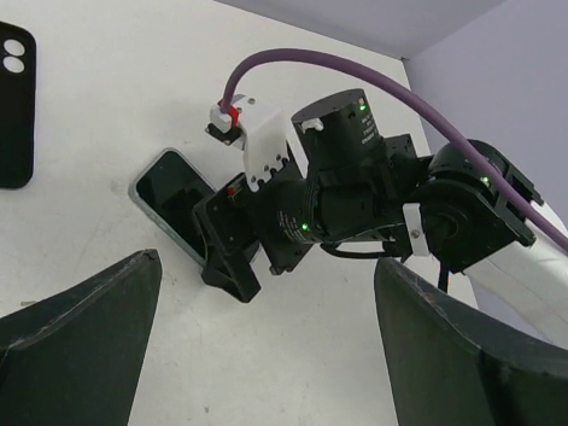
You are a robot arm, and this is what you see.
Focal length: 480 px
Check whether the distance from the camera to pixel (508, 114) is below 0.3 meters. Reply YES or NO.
NO.
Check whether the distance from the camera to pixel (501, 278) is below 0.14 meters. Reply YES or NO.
NO.
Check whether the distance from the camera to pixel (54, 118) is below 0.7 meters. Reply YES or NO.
YES.
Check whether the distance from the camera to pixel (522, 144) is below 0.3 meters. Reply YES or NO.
NO.
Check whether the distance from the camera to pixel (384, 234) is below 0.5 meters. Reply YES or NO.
YES.
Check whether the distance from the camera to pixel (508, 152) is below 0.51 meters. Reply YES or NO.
NO.
